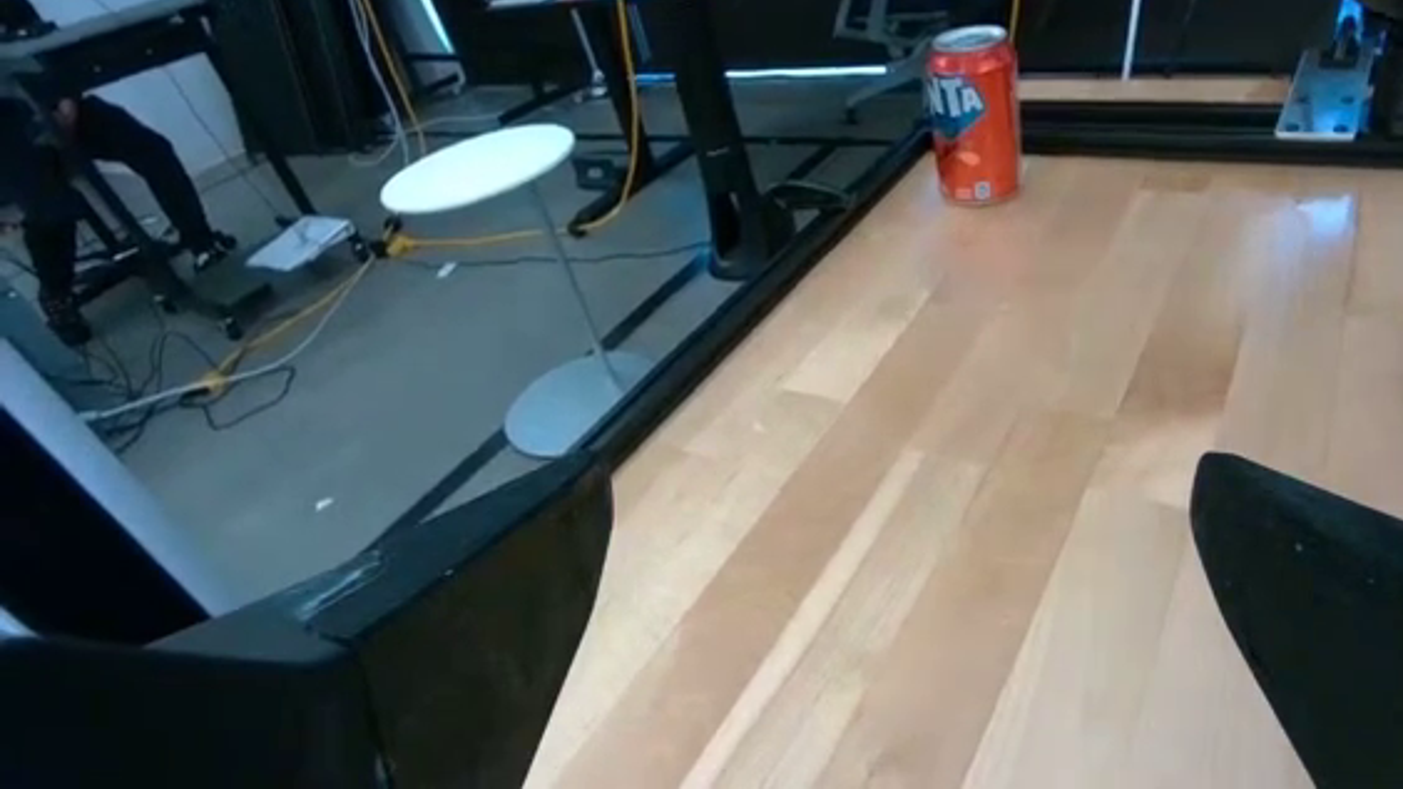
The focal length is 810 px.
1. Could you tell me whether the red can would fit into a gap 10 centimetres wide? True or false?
True.
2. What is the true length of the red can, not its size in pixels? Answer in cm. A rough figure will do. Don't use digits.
Thirteen centimetres.
